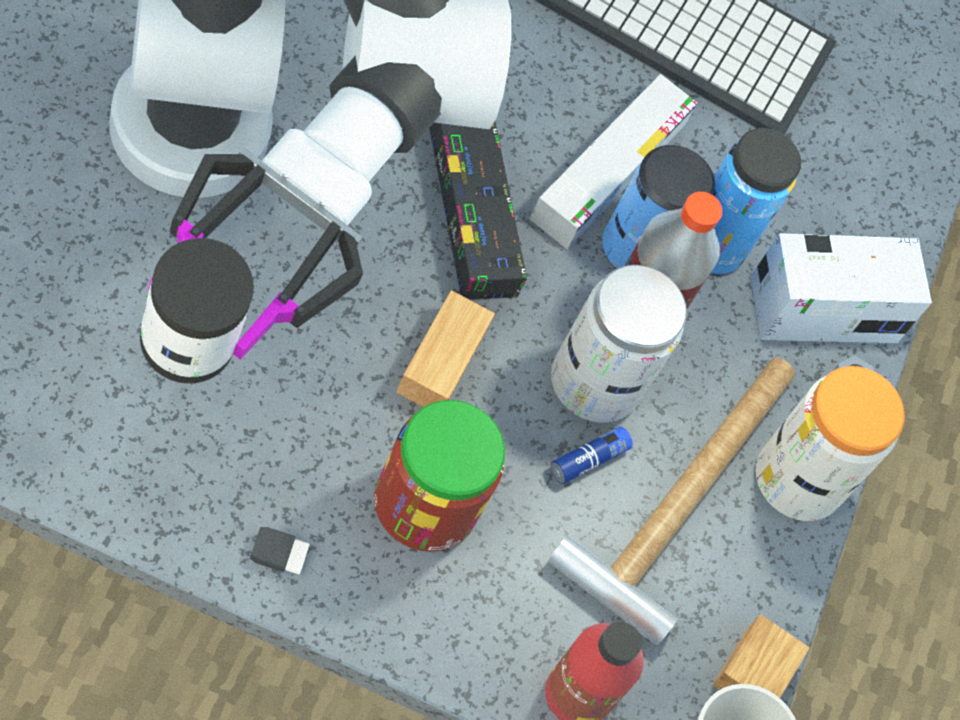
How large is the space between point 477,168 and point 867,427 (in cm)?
40.8

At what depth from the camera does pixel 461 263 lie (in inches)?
72.44

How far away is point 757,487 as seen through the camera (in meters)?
1.829

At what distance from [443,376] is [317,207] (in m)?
0.238

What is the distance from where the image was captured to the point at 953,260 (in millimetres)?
3040

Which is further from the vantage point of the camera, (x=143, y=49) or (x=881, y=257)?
(x=881, y=257)

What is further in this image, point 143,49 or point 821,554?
point 821,554

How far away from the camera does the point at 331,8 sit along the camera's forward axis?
1.955m

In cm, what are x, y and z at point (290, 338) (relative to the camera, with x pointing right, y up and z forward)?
(-15.6, 1.8, 179.5)

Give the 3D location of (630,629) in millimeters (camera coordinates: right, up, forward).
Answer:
(111, -199, 1609)

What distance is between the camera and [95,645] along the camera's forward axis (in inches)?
98.99

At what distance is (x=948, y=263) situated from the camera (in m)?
3.036

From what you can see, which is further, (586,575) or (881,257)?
(881,257)

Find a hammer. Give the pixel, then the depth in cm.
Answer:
[670, 514], 177.0 cm

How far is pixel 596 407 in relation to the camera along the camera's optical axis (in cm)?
179.4

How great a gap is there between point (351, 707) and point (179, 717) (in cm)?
20.1

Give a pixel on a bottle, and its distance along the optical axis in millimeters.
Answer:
(595,672), 1616 millimeters

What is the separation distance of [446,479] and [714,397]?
320 mm

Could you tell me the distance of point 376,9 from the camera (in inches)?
63.58
